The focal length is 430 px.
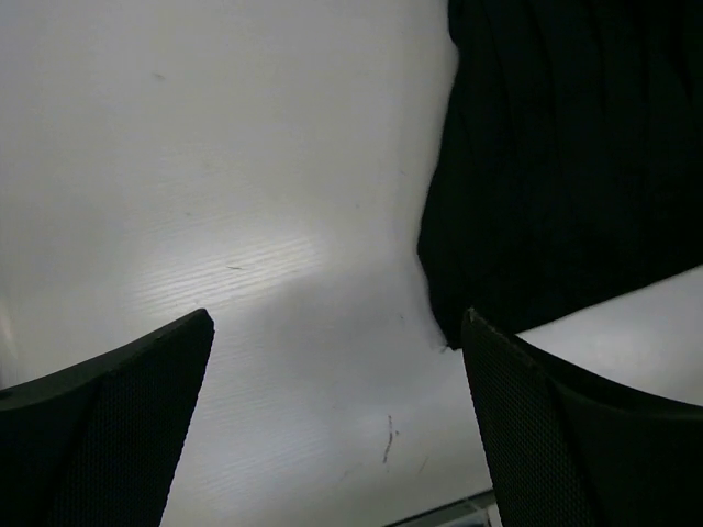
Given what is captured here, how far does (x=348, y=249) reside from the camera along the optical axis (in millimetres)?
367

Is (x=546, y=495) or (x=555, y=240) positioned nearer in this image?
(x=546, y=495)

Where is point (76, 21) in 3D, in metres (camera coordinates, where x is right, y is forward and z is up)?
(-0.221, 0.342, 0.197)

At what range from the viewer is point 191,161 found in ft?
1.152

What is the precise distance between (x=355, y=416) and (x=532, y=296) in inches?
7.36

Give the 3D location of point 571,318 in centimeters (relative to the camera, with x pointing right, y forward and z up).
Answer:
(20.2, 39.3, -4.7)

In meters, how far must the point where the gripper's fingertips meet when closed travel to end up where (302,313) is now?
0.214

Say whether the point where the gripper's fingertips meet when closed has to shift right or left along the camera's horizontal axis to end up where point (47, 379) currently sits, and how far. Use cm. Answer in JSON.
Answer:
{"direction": "left", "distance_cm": 5.4}

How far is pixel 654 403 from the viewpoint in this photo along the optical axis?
0.234 feet

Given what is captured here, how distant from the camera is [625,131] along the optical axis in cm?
38.3

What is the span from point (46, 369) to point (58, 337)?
0.026 meters

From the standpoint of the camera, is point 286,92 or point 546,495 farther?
point 286,92

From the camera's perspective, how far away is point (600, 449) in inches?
2.53

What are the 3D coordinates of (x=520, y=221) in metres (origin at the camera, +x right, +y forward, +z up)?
(0.148, 0.378, 0.041)

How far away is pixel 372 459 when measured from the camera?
36.4cm

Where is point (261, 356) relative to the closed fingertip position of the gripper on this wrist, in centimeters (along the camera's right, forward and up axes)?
(-6.7, 20.5, -5.6)

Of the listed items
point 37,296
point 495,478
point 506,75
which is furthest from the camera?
point 506,75

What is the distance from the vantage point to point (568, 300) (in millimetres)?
388

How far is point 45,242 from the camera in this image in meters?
0.334

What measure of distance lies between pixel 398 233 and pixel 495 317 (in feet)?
0.375

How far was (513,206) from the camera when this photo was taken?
1.235 feet

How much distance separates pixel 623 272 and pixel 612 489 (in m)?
0.395

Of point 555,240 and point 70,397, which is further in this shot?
point 555,240

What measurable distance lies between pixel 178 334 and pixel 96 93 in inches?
12.38

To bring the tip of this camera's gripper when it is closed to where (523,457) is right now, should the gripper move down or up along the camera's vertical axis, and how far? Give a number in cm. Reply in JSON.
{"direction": "down", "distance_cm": 2.5}

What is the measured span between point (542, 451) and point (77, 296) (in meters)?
0.357

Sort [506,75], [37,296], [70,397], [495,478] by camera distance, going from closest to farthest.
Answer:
[70,397], [495,478], [37,296], [506,75]
